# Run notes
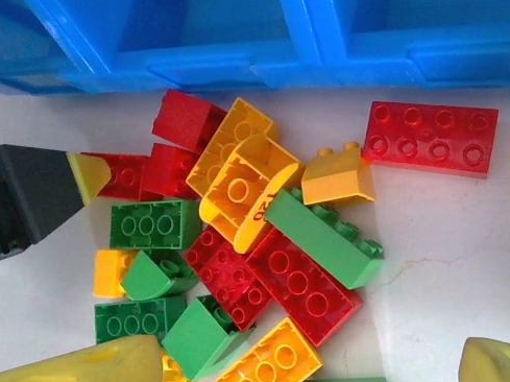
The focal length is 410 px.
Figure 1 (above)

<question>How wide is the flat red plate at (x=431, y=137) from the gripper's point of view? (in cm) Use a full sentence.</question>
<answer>The estimated width of the flat red plate at (x=431, y=137) is 3.2 centimetres.</answer>
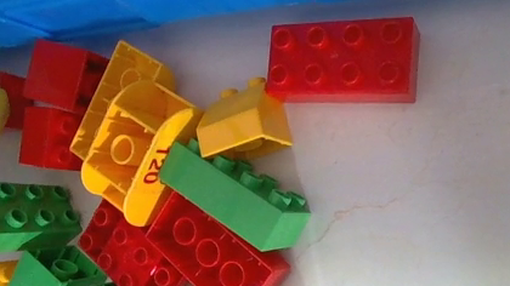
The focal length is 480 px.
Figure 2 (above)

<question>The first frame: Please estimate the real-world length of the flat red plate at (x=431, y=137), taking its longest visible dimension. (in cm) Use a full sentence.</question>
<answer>Tip to tip, the flat red plate at (x=431, y=137) measures about 6.3 centimetres.</answer>
